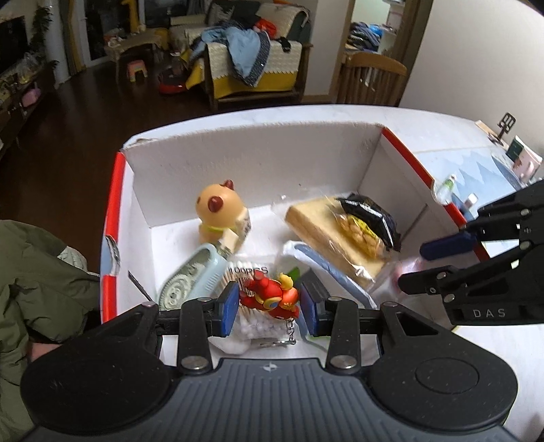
**Estimate the distance that separates pixel (65,226) and pixel (393,87). Measure in metres.**
1.985m

**Quick one: depth of pixel (65,226)? Measure in metres.**
1.100m

**What's the distance to pixel (393,87) from the camera position? Measure in metres.**
1.120m

**How far is pixel (125,278) from me, looking through this camera? Measure in metres.**
0.143m

**What's the camera's distance to pixel (60,166)? Measure in metres.**
1.383m

**How far away does pixel (112,196) sit from the point where this was shot? Measure in metres.**
0.157m

**depth from camera for pixel (219,57)
Measure in metres.**
1.427m

